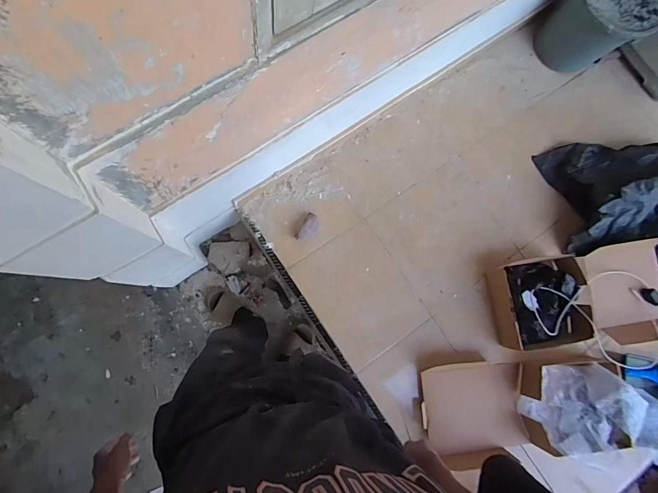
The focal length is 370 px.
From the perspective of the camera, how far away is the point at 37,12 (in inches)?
11.97

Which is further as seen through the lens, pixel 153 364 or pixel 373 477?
pixel 153 364

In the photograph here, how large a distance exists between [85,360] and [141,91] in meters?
1.253

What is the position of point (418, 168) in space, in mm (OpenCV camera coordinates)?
(314, -278, 1337)

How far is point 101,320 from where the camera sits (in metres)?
1.358

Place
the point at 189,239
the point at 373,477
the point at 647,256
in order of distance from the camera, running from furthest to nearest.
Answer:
1. the point at 647,256
2. the point at 189,239
3. the point at 373,477

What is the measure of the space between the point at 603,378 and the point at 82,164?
4.978 feet

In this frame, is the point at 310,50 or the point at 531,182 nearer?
the point at 310,50

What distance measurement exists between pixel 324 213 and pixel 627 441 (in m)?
1.176

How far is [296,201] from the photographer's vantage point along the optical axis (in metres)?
1.251

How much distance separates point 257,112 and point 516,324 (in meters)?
1.003

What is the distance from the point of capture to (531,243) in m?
1.379

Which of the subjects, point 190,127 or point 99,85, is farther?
point 190,127

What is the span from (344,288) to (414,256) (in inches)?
10.55

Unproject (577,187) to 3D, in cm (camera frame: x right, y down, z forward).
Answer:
(84.4, -20.4, 131.8)

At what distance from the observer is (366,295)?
126.4 cm

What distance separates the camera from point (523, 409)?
1286 millimetres

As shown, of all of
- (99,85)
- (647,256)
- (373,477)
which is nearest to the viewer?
(373,477)

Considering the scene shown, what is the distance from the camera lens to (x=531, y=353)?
4.293 ft

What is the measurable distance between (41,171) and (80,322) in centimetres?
115.4

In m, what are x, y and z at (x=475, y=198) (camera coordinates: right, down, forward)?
(0.520, -0.174, 1.360)

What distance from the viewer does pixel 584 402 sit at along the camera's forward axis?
4.239ft

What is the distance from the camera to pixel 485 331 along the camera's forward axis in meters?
1.326
